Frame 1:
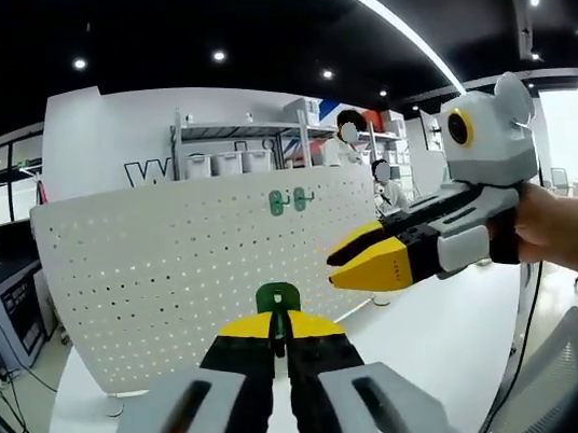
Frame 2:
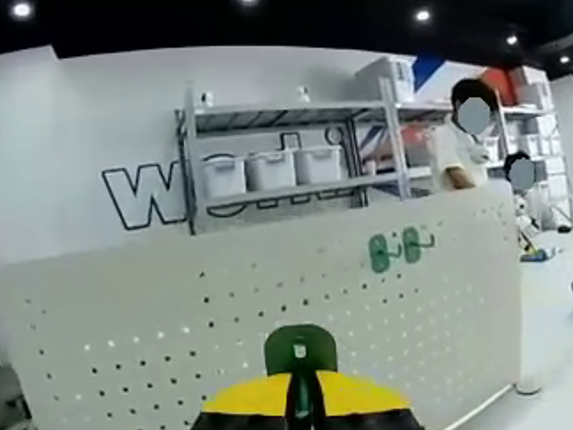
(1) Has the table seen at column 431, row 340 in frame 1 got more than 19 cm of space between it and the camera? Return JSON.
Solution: {"value": true}
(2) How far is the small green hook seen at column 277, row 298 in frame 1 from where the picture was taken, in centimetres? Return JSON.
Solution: {"value_cm": 11.7}
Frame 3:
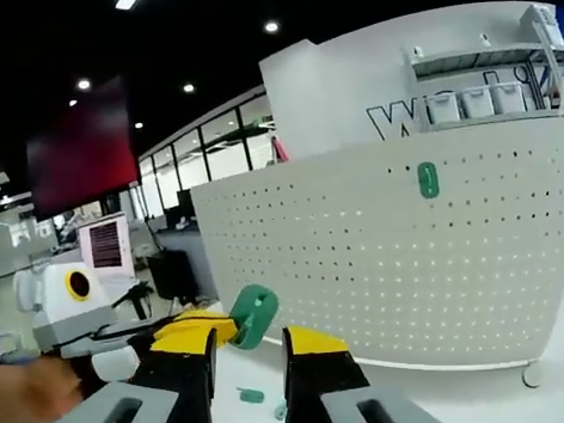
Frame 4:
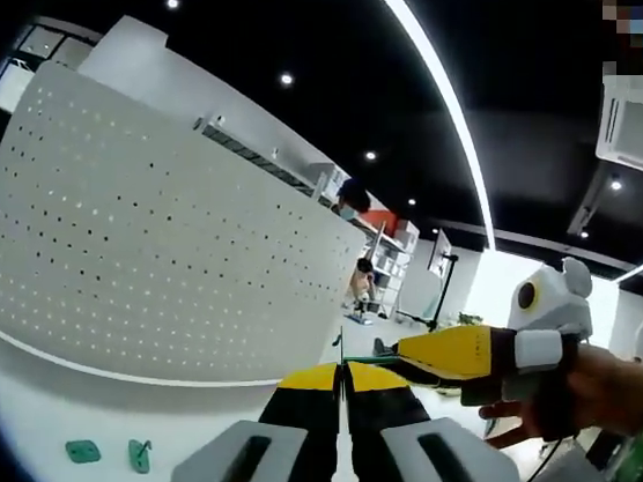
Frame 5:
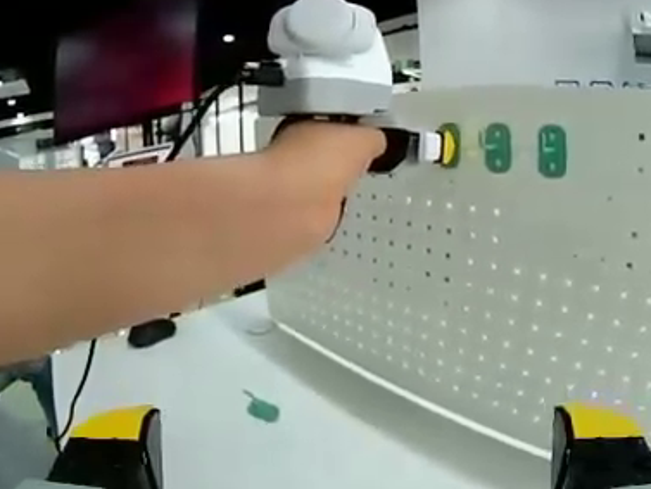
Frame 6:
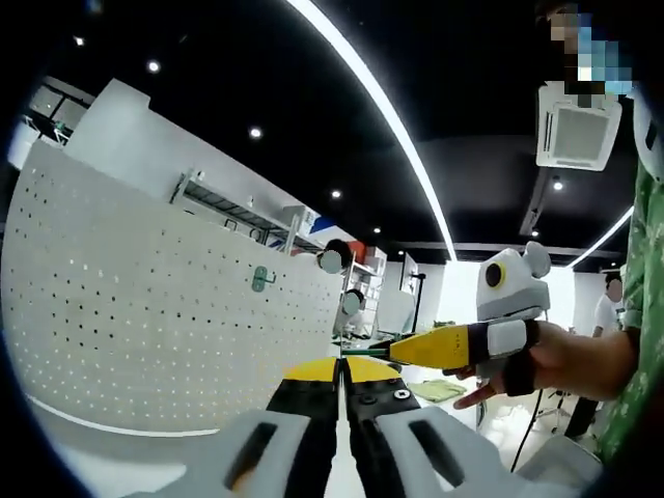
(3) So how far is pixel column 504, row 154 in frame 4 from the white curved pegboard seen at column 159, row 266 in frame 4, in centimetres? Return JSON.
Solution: {"value_cm": 331.9}
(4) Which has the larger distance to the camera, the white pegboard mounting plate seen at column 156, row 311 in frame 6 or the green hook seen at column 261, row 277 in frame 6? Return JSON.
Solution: {"value": "green hook"}
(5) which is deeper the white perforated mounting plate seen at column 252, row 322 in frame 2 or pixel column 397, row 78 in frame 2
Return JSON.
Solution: {"value": "pixel column 397, row 78 in frame 2"}
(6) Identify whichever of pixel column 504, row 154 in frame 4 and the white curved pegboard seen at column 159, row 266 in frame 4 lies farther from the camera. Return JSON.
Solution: {"value": "pixel column 504, row 154 in frame 4"}
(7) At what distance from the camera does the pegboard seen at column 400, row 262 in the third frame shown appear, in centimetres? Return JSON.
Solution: {"value_cm": 32.3}
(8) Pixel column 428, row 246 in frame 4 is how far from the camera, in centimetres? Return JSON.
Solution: {"value_cm": 529.0}
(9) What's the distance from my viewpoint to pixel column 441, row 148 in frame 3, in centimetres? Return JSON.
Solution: {"value_cm": 25.9}
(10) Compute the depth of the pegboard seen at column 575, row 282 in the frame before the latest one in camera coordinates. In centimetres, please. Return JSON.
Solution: {"value_cm": 25.6}
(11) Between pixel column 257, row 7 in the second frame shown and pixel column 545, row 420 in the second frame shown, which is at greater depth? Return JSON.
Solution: {"value": "pixel column 257, row 7 in the second frame shown"}
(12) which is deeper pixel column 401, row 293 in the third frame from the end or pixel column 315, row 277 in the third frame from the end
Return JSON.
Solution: {"value": "pixel column 401, row 293 in the third frame from the end"}
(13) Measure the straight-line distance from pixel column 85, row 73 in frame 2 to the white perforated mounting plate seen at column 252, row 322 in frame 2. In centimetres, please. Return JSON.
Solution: {"value_cm": 279.9}
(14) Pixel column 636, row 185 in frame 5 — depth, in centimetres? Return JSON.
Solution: {"value_cm": 20.1}
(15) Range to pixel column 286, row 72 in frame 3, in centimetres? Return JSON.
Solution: {"value_cm": 265.0}
